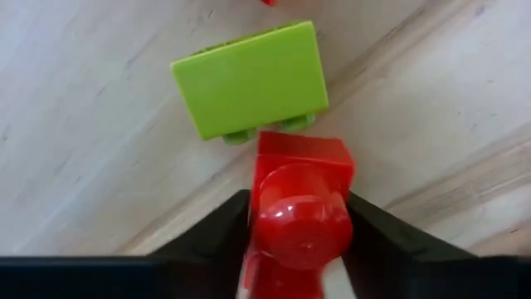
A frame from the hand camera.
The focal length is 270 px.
Q1. How much is the width of the block located at <251, 81>?
A1. 1.9 centimeters

Q2. Length of the block located at <251, 81> (longest side)?
A2. 3.1 centimeters

